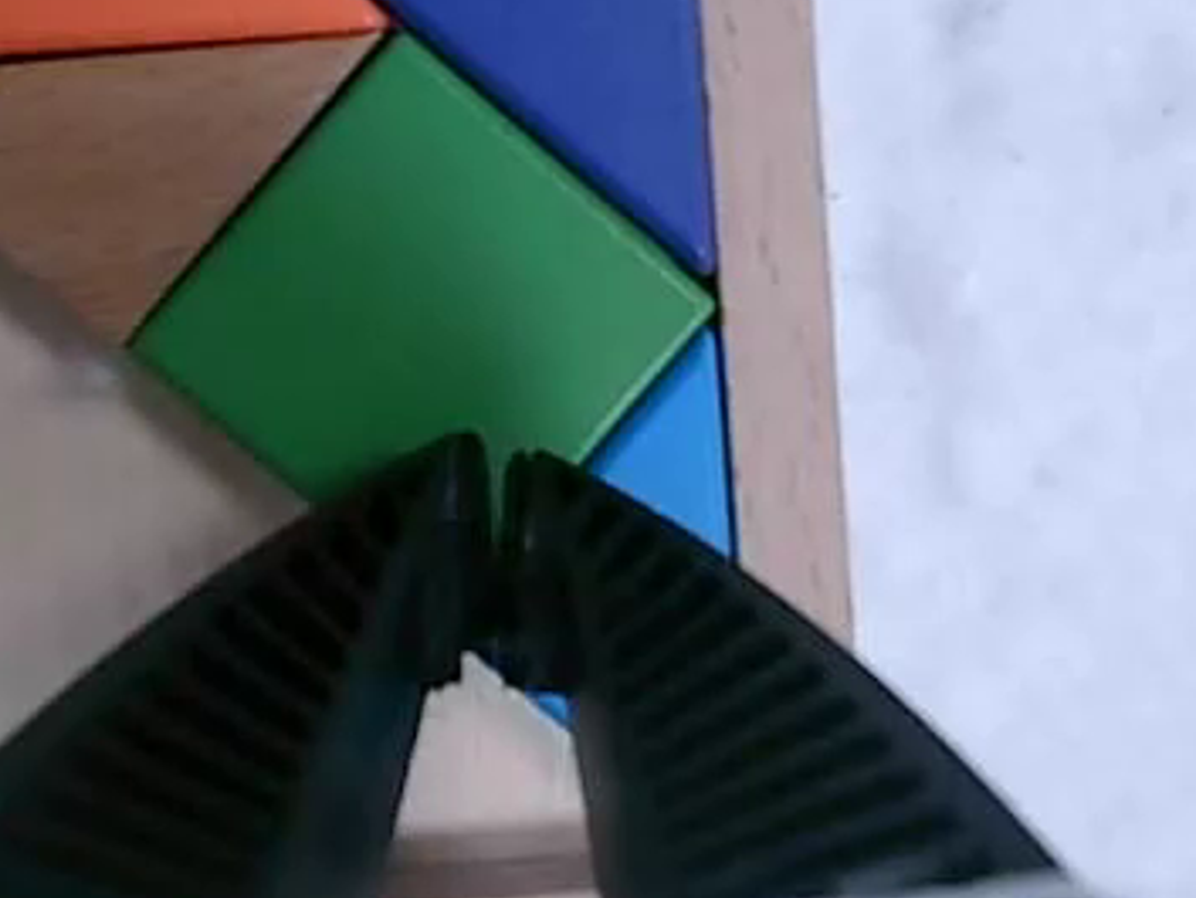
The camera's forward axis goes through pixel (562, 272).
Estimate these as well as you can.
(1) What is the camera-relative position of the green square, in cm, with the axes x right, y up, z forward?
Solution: (-1.1, -0.1, 13.3)
